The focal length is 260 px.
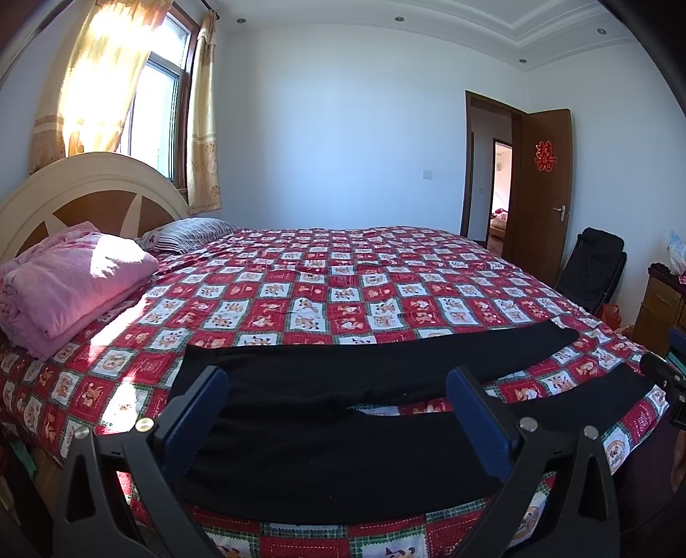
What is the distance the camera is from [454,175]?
229.9cm

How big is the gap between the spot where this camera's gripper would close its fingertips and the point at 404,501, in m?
0.22

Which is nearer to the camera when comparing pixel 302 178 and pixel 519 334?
pixel 519 334

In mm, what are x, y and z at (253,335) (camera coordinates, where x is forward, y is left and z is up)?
(497, 161, -83)

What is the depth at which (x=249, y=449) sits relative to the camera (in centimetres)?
26.1

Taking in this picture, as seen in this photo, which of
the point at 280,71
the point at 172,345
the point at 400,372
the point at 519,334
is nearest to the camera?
the point at 400,372

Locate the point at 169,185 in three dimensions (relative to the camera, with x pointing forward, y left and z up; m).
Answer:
(1.322, 1.049, 0.680)

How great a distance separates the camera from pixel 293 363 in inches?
16.46

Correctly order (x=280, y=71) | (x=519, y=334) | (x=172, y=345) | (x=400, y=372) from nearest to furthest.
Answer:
1. (x=400, y=372)
2. (x=172, y=345)
3. (x=519, y=334)
4. (x=280, y=71)

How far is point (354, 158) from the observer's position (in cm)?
222.2

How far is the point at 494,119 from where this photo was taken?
3.22 meters

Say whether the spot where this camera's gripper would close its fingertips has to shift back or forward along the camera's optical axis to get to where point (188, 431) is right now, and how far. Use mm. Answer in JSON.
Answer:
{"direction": "back", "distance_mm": 57}

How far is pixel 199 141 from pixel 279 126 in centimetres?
82.3

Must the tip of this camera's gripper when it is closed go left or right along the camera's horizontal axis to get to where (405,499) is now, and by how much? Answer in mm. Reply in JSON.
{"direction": "right", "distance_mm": 76}

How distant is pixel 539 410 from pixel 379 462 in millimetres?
273

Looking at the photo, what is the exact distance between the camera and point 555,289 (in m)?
1.77

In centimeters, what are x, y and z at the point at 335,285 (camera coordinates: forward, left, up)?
(76.4, 0.0, 2.3)

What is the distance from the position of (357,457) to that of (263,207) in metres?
2.42

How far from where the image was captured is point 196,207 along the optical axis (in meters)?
1.65

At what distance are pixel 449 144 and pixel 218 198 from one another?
222.6cm

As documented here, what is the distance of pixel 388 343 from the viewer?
479mm

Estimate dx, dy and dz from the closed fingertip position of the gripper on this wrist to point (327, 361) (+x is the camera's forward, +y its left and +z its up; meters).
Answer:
(0.294, 0.012, -0.079)

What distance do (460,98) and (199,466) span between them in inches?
124.41

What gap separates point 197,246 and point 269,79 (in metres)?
1.91

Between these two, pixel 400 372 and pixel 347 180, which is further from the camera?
pixel 347 180

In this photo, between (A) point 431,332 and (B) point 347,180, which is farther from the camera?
(B) point 347,180

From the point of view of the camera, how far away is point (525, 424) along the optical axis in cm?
6.1
